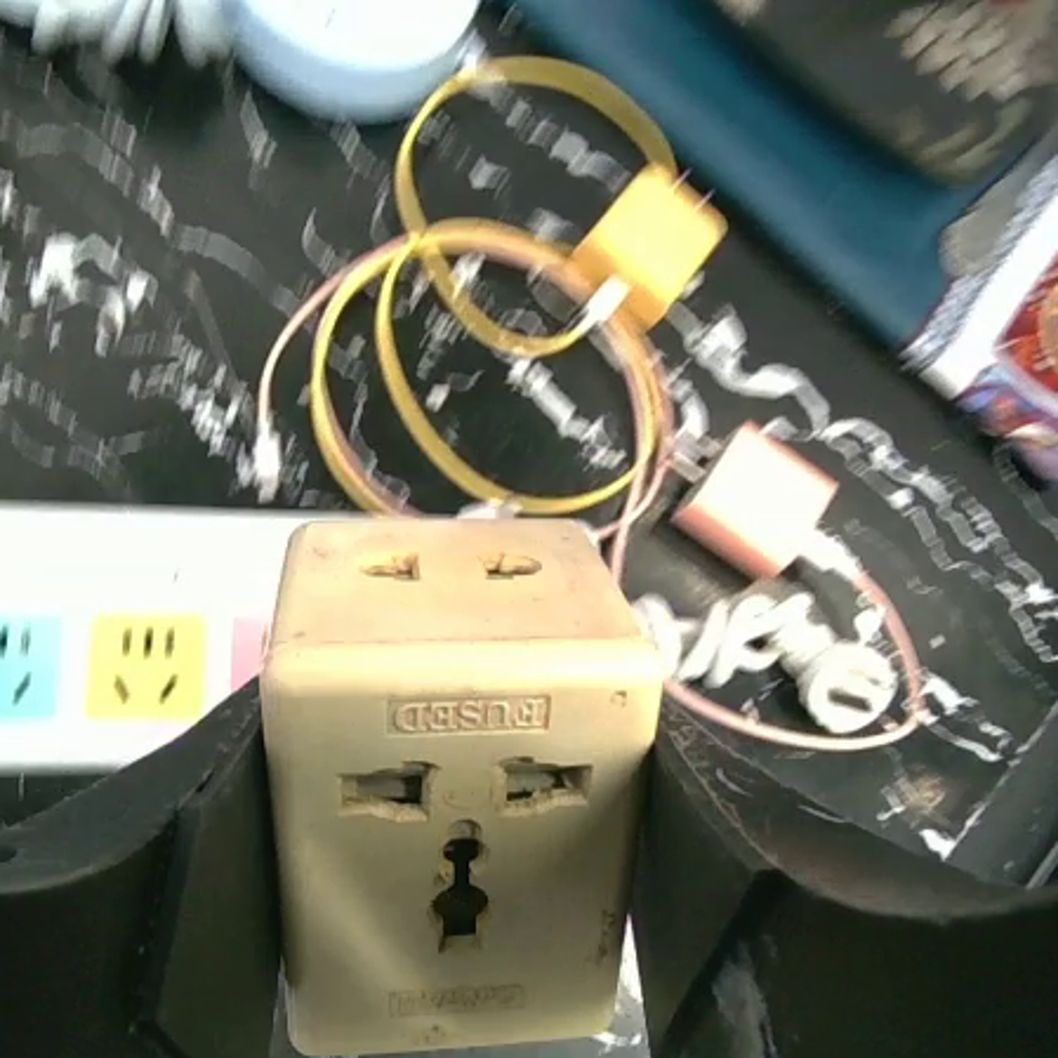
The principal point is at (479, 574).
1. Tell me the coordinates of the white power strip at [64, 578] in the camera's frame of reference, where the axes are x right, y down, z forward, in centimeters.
(-12.7, 0.1, 28.1)
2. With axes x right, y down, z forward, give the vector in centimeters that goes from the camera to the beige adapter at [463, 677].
(-0.2, 1.2, 10.3)
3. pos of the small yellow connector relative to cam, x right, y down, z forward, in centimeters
(7.0, -13.2, 35.1)
